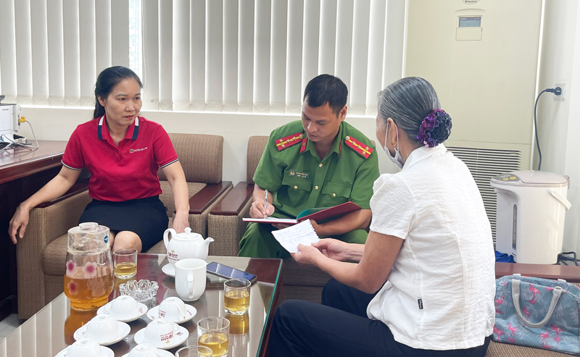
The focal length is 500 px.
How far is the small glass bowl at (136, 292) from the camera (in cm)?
142.6
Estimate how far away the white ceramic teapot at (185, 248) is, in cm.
151.2
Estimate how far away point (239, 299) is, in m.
1.343
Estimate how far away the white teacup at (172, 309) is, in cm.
124.1
